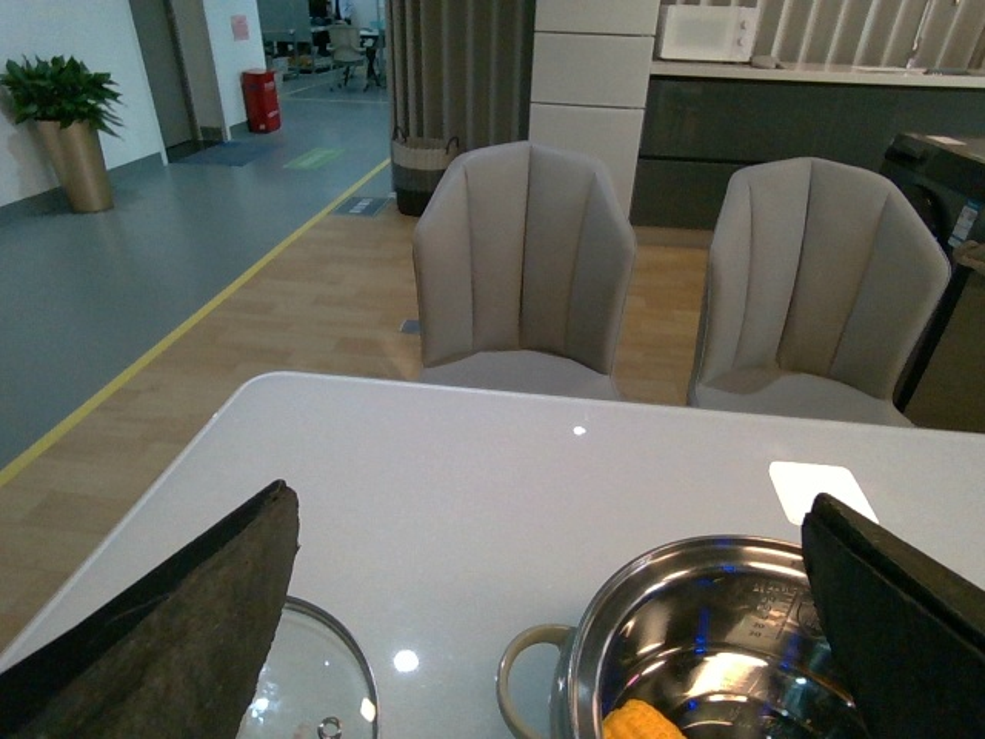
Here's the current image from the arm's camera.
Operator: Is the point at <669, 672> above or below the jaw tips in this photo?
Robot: Below
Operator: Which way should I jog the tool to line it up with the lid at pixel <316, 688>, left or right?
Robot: Left
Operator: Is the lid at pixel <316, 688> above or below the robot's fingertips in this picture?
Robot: Below
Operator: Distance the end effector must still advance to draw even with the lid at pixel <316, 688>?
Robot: 0.199 meters
